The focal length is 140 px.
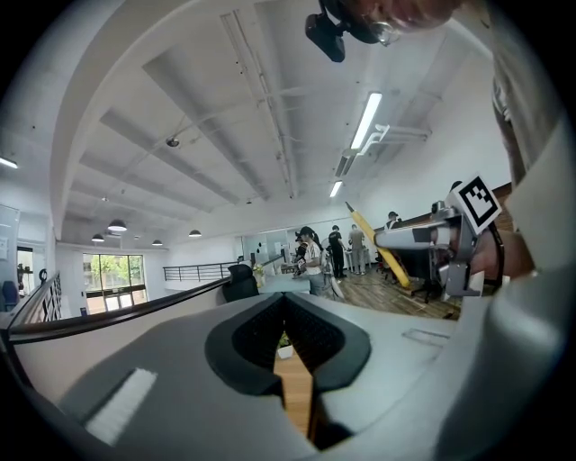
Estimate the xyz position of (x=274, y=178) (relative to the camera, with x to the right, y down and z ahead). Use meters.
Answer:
(-0.423, -1.788, 4.576)

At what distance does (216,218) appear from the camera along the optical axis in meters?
5.869

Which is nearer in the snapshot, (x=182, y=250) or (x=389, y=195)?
(x=389, y=195)

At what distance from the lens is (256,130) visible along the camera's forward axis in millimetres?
2430

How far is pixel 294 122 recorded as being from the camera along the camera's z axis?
2235 mm

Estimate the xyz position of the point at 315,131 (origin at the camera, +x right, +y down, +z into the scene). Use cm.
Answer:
(63.1, -210.5, 251.7)

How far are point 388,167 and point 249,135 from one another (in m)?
3.963

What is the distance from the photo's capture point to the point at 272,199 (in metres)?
5.863

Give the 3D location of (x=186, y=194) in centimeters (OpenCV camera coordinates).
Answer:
(-378.0, -132.2, 441.5)

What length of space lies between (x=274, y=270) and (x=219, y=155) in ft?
10.222

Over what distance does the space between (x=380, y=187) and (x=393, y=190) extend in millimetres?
671

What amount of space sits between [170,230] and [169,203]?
2309mm

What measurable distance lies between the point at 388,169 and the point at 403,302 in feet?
11.948

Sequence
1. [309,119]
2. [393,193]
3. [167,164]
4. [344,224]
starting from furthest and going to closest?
[344,224]
[393,193]
[167,164]
[309,119]

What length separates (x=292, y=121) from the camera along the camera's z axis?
2206 millimetres

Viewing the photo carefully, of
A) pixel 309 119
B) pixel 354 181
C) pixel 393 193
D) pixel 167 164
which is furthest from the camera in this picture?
pixel 354 181

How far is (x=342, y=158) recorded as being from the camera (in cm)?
257.4

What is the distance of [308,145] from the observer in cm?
294.0

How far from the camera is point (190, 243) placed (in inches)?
226.98

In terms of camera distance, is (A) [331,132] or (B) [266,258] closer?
(A) [331,132]

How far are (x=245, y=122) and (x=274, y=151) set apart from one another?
95.4cm

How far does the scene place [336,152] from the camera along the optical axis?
3233 millimetres

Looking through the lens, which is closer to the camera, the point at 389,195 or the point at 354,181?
the point at 389,195
